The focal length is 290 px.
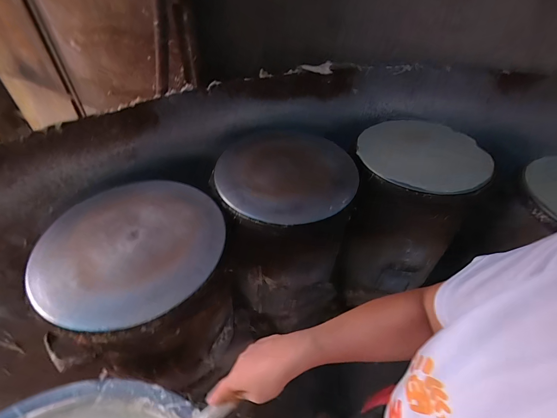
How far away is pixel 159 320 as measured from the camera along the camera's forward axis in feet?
1.673

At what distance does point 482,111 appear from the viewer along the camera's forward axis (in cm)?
108.5

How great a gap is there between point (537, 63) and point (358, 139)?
687mm

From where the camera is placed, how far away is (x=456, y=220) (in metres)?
0.828

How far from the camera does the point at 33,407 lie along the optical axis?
492 mm

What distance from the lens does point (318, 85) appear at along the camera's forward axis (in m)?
0.989

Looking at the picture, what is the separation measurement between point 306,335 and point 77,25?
1.334 metres

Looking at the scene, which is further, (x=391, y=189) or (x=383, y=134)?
(x=383, y=134)

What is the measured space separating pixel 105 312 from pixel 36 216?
47.9 centimetres

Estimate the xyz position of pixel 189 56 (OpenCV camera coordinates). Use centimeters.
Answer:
(-29.2, -49.9, 96.0)

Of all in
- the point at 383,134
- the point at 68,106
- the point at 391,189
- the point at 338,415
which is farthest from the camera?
the point at 68,106

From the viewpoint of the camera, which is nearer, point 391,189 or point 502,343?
point 502,343

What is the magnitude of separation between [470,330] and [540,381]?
5.6 cm

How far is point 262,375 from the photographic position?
0.376m

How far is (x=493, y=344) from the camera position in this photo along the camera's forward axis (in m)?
0.228

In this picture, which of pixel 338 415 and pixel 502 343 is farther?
pixel 338 415

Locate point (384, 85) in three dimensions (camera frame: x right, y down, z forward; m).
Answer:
(0.365, -0.422, 1.004)

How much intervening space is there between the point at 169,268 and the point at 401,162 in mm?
686

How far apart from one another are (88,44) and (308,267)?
1.168 meters

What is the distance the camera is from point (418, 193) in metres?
0.757

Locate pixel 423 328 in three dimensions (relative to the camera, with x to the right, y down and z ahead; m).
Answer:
(0.179, 0.148, 0.362)

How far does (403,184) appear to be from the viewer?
773mm

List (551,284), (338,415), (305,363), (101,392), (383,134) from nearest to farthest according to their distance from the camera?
1. (551,284)
2. (305,363)
3. (101,392)
4. (383,134)
5. (338,415)
